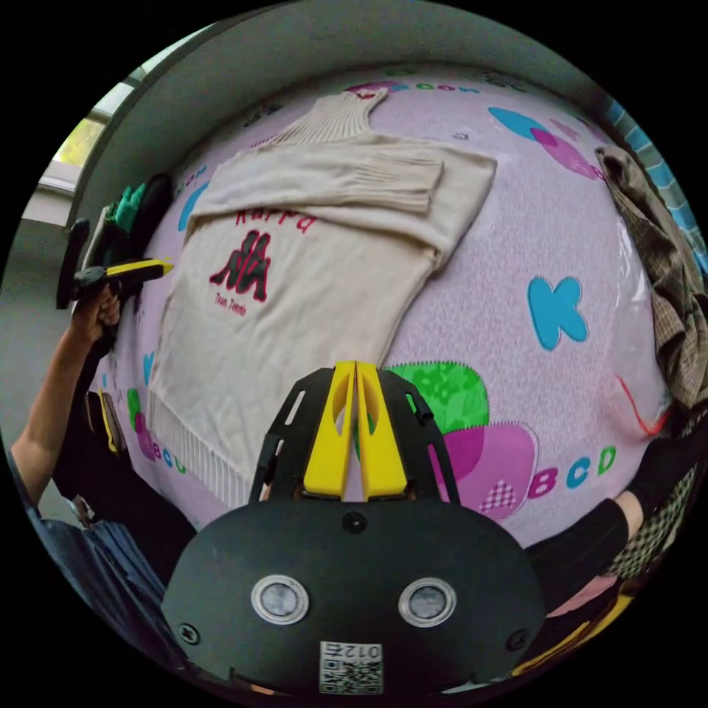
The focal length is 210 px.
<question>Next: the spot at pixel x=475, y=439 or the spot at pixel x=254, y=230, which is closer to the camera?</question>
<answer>The spot at pixel x=475, y=439.</answer>
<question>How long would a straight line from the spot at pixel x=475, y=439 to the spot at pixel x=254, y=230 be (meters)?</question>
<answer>~0.339 m.</answer>
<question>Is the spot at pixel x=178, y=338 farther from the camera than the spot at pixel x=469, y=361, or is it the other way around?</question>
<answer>The spot at pixel x=178, y=338.</answer>
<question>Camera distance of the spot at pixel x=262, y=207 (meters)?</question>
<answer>~0.216 m.</answer>
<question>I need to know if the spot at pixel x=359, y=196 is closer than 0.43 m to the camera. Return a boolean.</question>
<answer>True</answer>
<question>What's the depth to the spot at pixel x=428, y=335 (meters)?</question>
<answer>~0.169 m.</answer>
